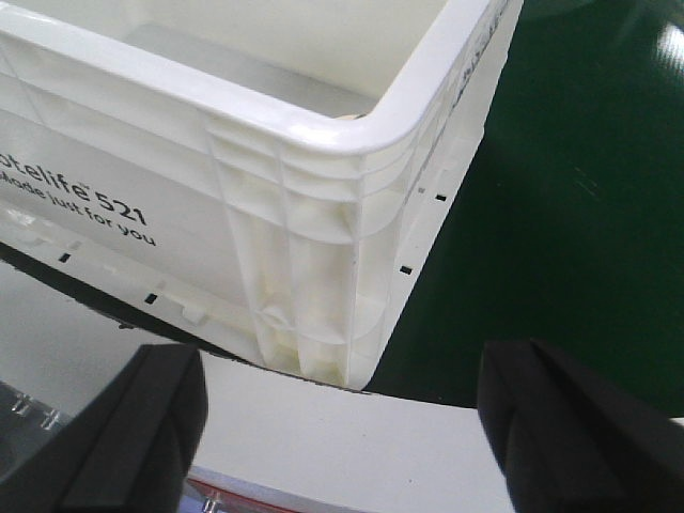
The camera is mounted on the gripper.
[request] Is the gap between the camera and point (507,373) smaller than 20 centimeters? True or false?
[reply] True.
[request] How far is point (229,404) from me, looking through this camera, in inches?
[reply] ~9.9 inches.
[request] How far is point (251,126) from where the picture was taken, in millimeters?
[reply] ~160 millimeters.
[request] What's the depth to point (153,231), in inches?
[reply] ~10.9 inches.
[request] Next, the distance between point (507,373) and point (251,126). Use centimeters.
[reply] ~10.3 centimeters.
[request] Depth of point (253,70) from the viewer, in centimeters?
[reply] ~49.9 centimeters.
